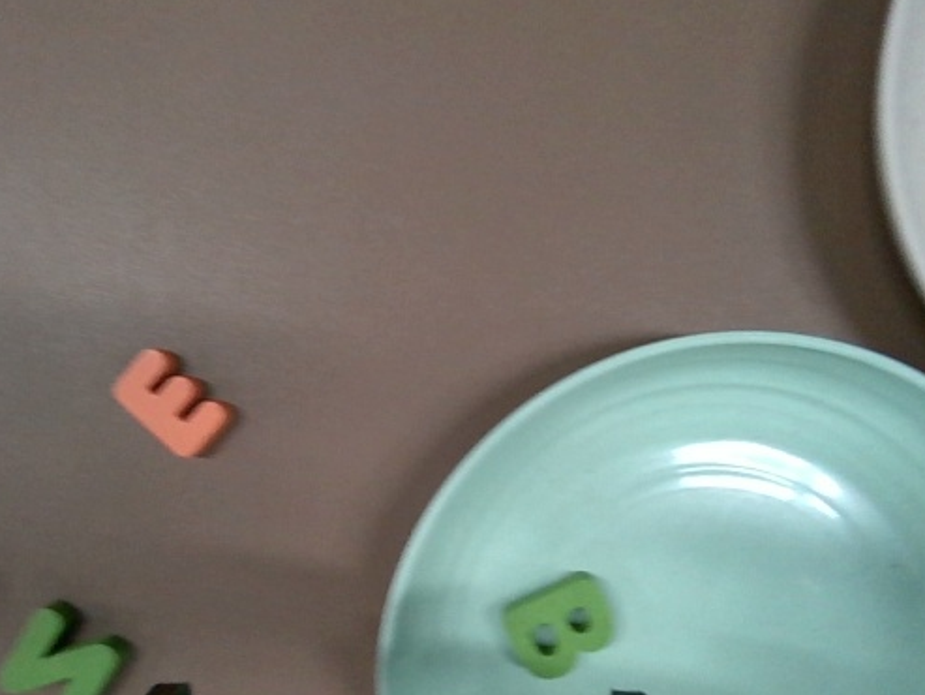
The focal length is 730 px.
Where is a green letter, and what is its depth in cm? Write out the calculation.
Position in the image: (42, 660)
Edges: (20, 637), (104, 692)
Size in the image = √((104 − 20)² + (692 − 637)²) = 100 px
True size ≈ 3.1 cm
Distance = focal length × true size ÷ size in the image = 730 × 3.1 ÷ 100 = 22.6 cm
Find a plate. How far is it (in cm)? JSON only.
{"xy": [802, 523], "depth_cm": 21.8}
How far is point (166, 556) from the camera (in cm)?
23.1
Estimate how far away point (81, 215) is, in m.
0.221
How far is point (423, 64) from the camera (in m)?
0.215
